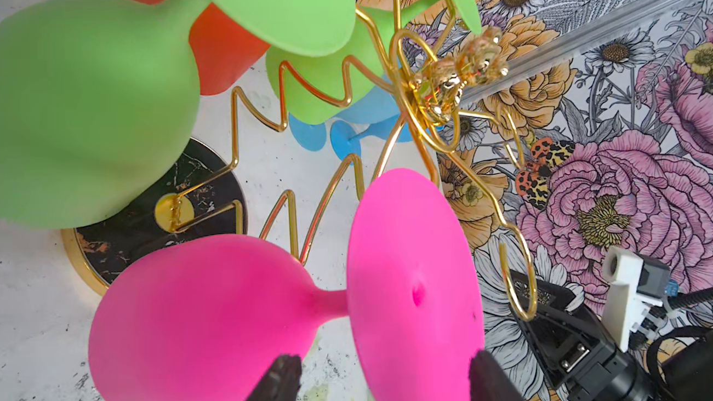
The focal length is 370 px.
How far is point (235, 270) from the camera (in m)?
0.15
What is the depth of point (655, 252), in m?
0.69
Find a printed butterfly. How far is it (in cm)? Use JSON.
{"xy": [549, 151], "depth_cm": 83.8}
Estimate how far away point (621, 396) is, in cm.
35.5
